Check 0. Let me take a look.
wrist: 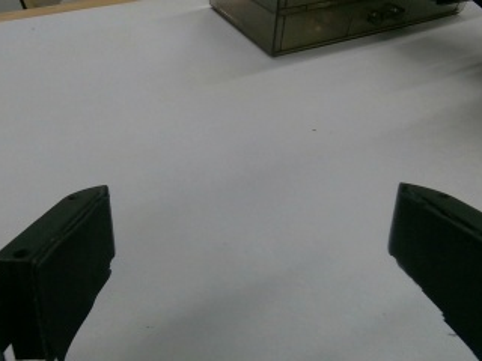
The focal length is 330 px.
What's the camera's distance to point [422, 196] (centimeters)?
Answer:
8.5
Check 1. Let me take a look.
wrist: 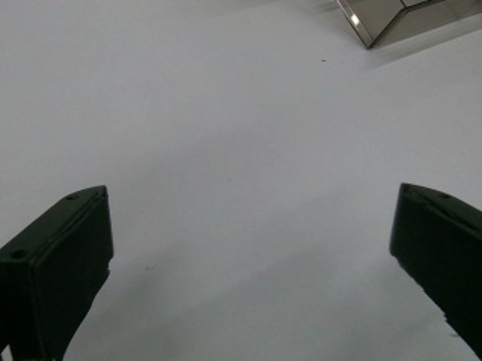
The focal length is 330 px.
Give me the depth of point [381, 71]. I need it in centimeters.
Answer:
19.4
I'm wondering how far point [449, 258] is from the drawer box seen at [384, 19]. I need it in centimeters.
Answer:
16.6
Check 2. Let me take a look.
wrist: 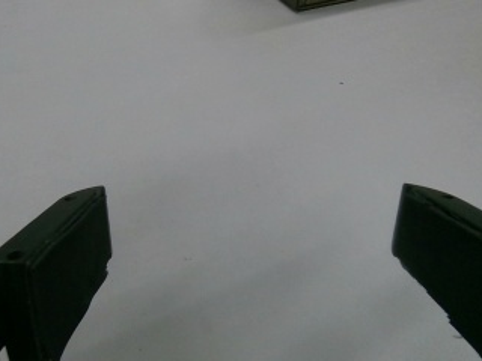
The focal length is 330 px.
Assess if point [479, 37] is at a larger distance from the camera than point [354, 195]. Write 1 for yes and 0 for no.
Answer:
1
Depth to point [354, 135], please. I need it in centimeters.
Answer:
18.7
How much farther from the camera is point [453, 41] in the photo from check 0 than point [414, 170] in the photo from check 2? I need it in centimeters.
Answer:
14.4
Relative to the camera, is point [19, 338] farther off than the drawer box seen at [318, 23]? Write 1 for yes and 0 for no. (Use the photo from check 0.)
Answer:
0
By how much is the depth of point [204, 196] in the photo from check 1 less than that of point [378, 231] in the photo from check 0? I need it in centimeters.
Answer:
3.0
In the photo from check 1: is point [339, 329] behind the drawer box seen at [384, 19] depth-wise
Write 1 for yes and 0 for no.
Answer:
0
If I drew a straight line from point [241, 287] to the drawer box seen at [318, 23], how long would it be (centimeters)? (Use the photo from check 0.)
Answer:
23.7
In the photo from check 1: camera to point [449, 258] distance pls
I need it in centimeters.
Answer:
7.6
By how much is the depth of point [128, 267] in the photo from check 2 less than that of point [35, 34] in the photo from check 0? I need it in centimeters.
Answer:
16.9
